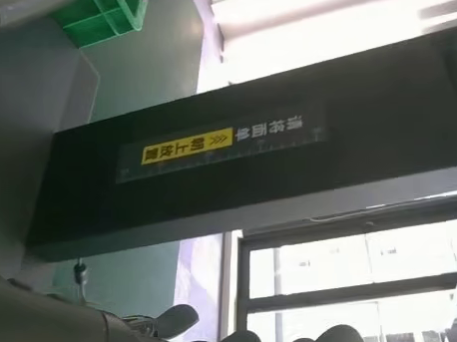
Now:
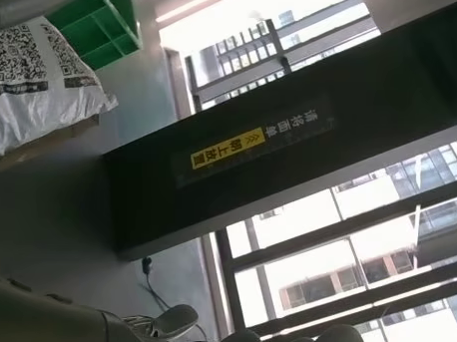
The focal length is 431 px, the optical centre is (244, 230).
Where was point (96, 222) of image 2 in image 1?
[11, 205]
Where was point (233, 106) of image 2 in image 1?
[205, 100]
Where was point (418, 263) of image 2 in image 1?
out of view
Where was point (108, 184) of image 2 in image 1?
[49, 167]
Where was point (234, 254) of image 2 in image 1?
[252, 295]
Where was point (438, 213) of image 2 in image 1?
out of view
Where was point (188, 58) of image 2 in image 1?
hidden
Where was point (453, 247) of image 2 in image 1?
out of view
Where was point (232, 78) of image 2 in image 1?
hidden
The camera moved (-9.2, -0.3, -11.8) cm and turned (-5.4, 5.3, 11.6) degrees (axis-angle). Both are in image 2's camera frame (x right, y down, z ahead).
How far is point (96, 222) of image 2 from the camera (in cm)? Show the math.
Same point in image 1: (11, 205)
Lens distortion: small
Corrected for the turn = (11, 205) rotated by (5.4, -5.3, -11.6) degrees = (-49, 216)
Shift in x = -49 - 96 = -145 px
Pixels from centre = -49 - 244 = -293 px
Depth = (focal length * move right - pixels from centre * move ahead) / shift = (431 * (-9.2) - (-293) * (-11.8)) / (-145) = (-3965.2 - 3457.4) / (-145) = -7422.6 / (-145) = 51.2 cm
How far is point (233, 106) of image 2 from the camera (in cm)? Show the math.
Same point in image 1: (205, 100)
Lens distortion: small
Corrected for the turn = (205, 100) rotated by (5.4, -5.3, -11.6) degrees = (132, 67)
Shift in x = 132 - 233 = -101 px
Pixels from centre = 132 - 244 = -112 px
Depth = (focal length * move right - pixels from centre * move ahead) / shift = (431 * (-9.2) - (-112) * (-11.8)) / (-101) = (-3965.2 - 1321.6) / (-101) = -5286.8 / (-101) = 52.3 cm
